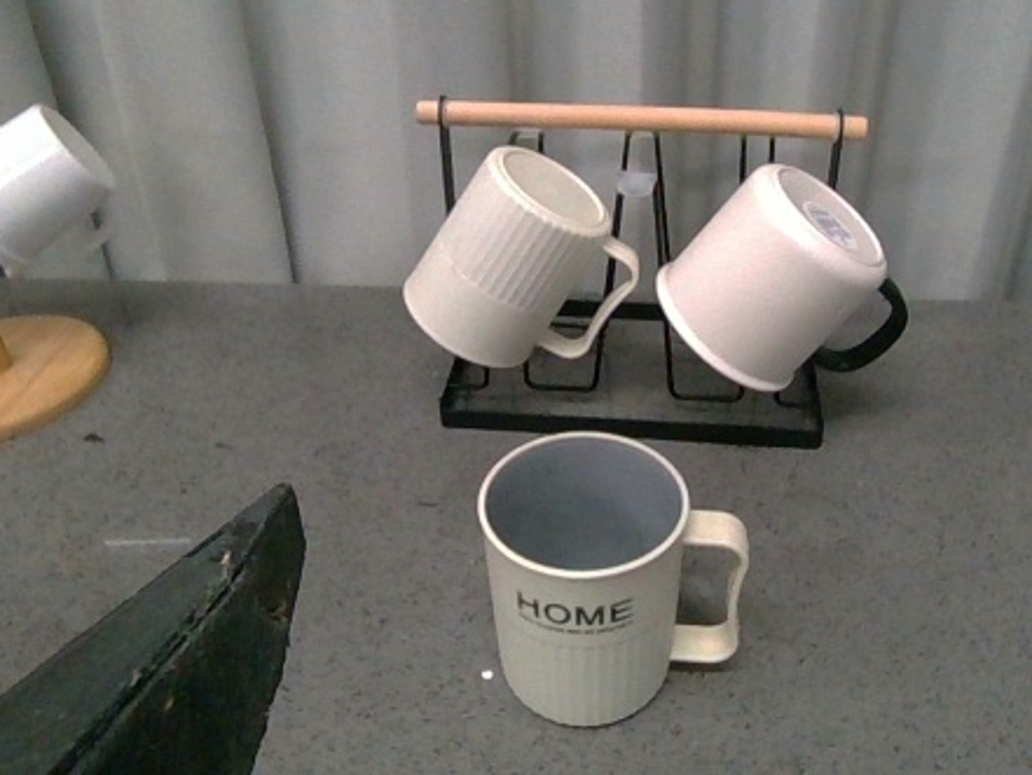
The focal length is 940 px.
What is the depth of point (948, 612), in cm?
44.2
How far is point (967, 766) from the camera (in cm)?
37.4
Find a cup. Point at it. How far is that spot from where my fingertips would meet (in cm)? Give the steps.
Where the fingertips would meet: pixel (664, 508), depth ~ 10.0 cm
Cup: pixel (586, 581), depth ~ 33.7 cm
Forward = object depth - fingertip depth = 33.7 - 10.0 = 23.7 cm
Right of the fingertips ~ -1.0 cm
Down from the fingertips ~ 8.0 cm
Distance = sqrt(forward**2 + right**2 + down**2) = sqrt(23.7**2 + (-1.0)**2 + 8.0**2) = 25.0 cm
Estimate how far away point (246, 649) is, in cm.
8.4
